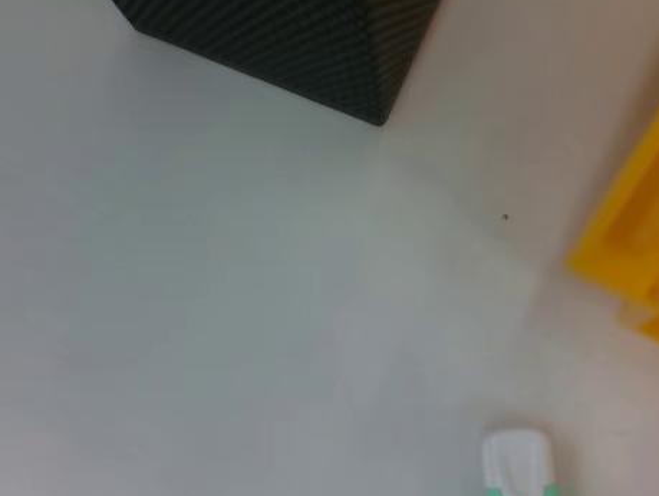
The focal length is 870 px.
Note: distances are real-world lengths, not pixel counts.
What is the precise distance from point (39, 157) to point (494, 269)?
0.118m

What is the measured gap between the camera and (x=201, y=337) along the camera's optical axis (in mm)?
212

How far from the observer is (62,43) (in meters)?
0.227

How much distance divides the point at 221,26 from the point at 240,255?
0.185 feet

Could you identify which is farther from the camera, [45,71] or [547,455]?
[45,71]

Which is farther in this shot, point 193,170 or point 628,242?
point 193,170

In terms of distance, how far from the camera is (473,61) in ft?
0.707

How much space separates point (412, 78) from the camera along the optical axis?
0.710ft

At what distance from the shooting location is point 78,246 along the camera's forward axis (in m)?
0.219

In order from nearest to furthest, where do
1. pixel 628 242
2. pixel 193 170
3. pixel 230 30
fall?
pixel 628 242 → pixel 230 30 → pixel 193 170

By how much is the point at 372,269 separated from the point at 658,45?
89 millimetres

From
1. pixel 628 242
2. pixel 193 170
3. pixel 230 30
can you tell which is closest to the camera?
pixel 628 242

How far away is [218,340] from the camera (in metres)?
0.212

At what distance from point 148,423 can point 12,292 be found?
0.157 feet

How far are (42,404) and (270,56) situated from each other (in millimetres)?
100

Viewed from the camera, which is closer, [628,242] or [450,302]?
[628,242]

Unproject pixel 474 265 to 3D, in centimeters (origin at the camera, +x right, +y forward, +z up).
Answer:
(3.5, 20.9, -0.4)

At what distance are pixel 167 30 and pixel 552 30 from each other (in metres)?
0.095

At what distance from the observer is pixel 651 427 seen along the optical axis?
0.200 meters

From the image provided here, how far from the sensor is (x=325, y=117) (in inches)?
8.55

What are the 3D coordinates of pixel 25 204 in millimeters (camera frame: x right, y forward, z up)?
(-77, 222, 11)

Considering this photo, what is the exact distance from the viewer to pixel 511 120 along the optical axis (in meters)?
0.213

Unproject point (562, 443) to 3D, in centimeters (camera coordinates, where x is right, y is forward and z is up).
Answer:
(5.3, 20.1, -4.4)
